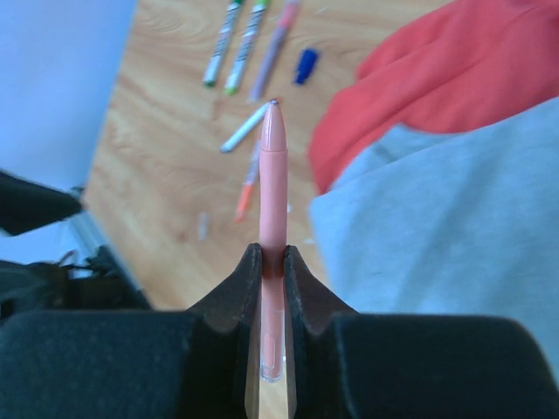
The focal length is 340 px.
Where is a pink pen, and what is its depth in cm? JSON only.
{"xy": [272, 141], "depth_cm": 12.1}
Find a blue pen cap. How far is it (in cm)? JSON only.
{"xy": [309, 57], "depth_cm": 31.2}
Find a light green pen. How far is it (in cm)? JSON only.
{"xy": [249, 37], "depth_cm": 37.3}
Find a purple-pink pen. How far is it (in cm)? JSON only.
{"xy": [286, 21], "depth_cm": 34.2}
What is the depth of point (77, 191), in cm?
70.5
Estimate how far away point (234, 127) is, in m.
0.389
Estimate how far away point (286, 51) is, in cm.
34.7
